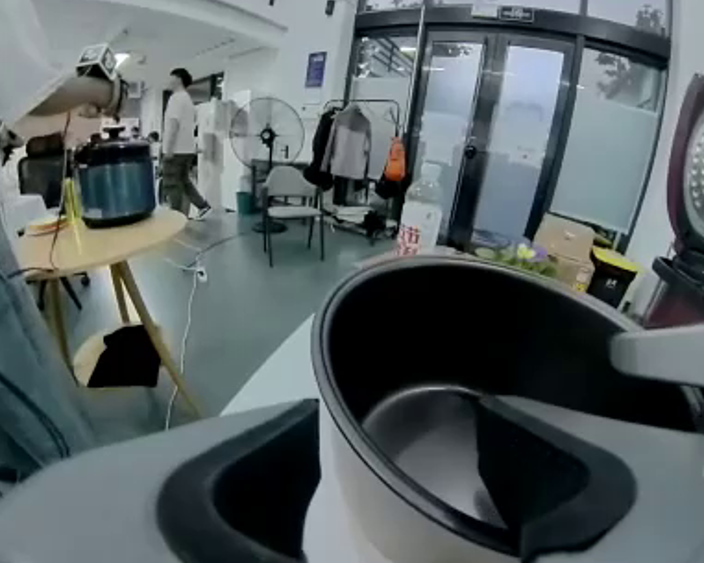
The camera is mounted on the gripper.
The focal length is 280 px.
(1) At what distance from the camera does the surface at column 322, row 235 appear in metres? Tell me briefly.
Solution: That's 2.47 m.
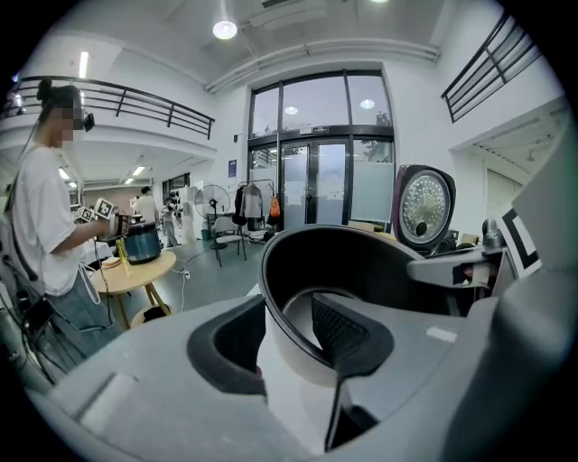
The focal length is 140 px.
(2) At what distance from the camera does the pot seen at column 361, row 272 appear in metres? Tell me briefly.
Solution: That's 0.17 m.
